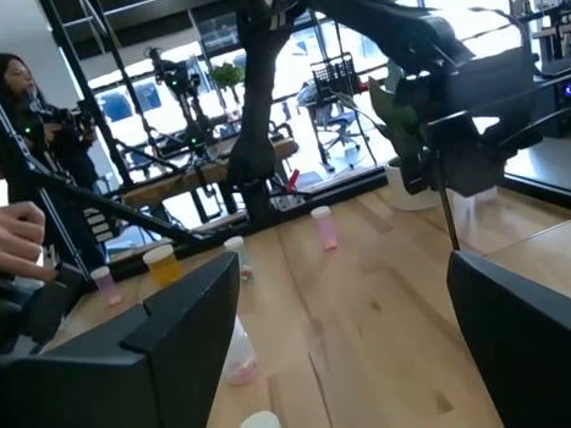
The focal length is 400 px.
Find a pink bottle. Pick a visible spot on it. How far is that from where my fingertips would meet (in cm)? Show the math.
Where the fingertips would meet: pixel (356, 277), depth ≈ 10.9 cm
Pink bottle: pixel (322, 213), depth ≈ 57.5 cm
Ahead = object depth - fingertip depth = 57.5 - 10.9 = 46.6 cm
Right of the fingertips ≈ -0.5 cm
Down from the fingertips ≈ -1.2 cm
Total distance = √(ahead² + right² + down²) = √(46.6² + (-0.5)² + (-1.2)²) = 46.6 cm
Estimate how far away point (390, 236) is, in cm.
54.2
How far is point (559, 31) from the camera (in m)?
3.152
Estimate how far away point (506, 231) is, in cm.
46.7
